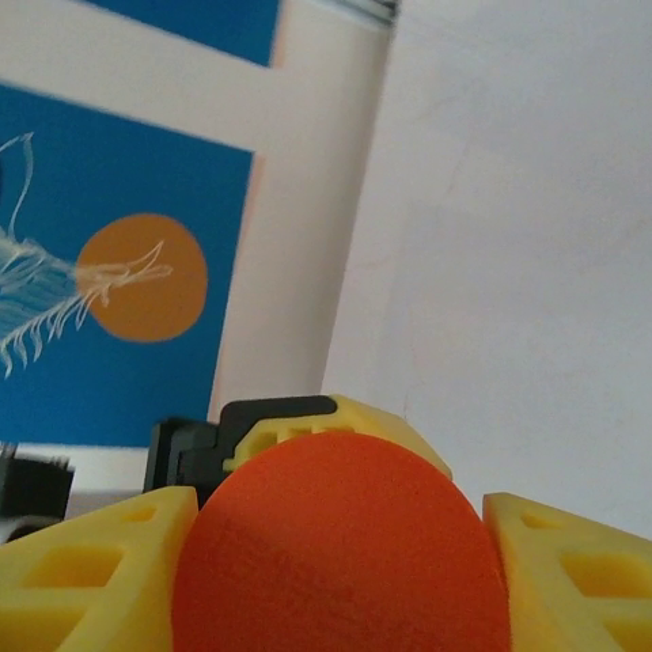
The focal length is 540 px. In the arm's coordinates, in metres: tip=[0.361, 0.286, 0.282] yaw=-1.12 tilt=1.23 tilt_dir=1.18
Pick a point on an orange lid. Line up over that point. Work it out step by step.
Orange lid: pixel (334, 544)
Spot straight below the gripper: (341, 516)
Error right in the image ≈ 0.013 m
Error up in the image ≈ -0.003 m
Image right, in the arm's axes = (cos(yaw), sin(yaw)) = (cos(-1.12), sin(-1.12)) = (0.436, -0.900)
Image up, in the arm's axes = (-sin(yaw), cos(yaw)) = (0.900, 0.436)
Move = error right · image right + error up · image up = 0.013 · (0.436, -0.900) + (-0.003) · (0.900, 0.436) = (0.003, -0.013) m
Target = tip + move = (0.361, 0.286) + (0.003, -0.013) = (0.364, 0.273) m
Length of the move = √(0.003² + (-0.013)²) = 0.013 m
Lined up before the move (within 0.02 m)? 0.013 < 0.02, so yes
